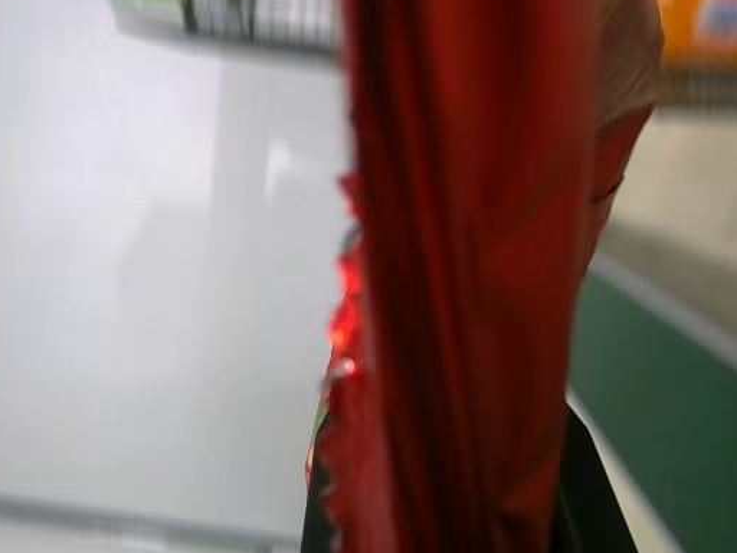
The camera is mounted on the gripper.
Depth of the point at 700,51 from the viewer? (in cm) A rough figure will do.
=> The depth is 31 cm.
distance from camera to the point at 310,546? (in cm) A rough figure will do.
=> Around 7 cm.
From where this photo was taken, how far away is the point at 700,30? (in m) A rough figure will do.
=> 0.30 m from the camera.
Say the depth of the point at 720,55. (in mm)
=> Looks like 310 mm.
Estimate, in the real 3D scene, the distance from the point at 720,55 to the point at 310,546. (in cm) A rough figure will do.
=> Roughly 36 cm.
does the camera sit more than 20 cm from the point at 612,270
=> yes
